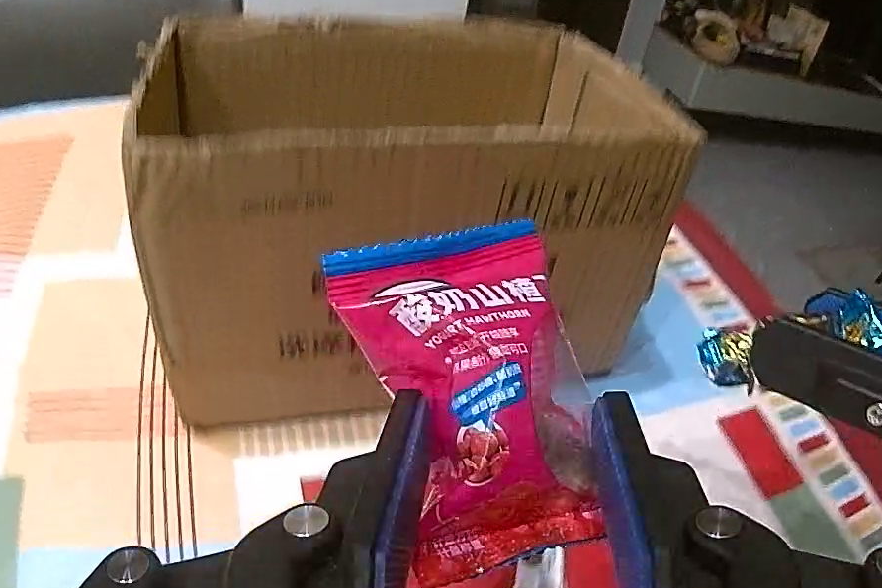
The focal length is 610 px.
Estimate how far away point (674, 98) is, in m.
2.349
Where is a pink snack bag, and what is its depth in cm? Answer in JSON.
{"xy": [520, 490], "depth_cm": 12.6}
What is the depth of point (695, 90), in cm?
218.4
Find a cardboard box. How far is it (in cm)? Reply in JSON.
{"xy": [273, 142], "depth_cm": 18.4}
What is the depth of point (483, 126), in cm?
37.3
